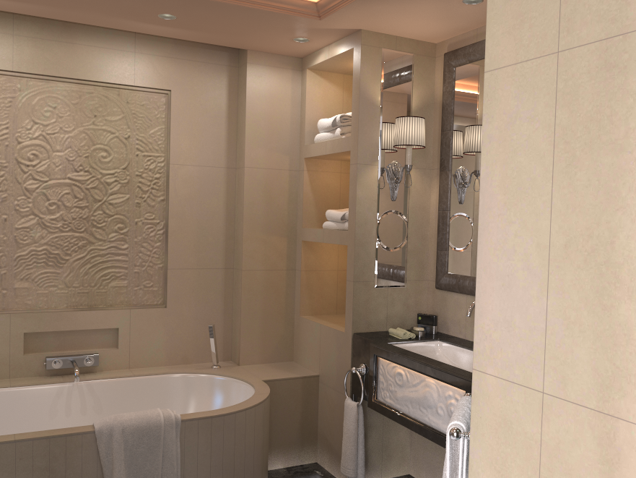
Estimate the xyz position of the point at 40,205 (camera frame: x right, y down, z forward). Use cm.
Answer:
(-156, -19, 365)

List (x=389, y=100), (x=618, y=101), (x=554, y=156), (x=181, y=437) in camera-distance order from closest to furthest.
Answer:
(x=618, y=101), (x=554, y=156), (x=181, y=437), (x=389, y=100)

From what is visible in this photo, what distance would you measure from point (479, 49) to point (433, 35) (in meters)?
0.34

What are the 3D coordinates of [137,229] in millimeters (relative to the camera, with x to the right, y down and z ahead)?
(-1085, -56, 3886)

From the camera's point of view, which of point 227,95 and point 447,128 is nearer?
point 447,128

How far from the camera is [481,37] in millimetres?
3319

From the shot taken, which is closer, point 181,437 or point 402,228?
point 181,437

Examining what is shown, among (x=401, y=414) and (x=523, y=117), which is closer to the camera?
(x=523, y=117)

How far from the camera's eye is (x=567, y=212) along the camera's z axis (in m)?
1.14

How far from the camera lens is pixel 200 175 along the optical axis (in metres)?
4.02

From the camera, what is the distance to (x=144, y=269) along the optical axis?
3915mm

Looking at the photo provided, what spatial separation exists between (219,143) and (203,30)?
739mm

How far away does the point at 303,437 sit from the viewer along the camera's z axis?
3.82 metres

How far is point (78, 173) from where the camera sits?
373 centimetres

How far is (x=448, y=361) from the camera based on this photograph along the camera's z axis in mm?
3281

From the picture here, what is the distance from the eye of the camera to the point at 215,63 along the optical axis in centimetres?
403

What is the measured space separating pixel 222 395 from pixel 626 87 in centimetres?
316

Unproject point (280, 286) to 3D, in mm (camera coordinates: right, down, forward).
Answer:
(-241, 307, 4127)

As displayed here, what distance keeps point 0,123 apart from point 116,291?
1123 mm

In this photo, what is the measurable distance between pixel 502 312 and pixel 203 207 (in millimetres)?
2971

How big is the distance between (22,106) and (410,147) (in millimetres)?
2148

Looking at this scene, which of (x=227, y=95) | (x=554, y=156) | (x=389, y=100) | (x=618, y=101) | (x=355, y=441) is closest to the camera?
(x=618, y=101)

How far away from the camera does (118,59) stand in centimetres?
377
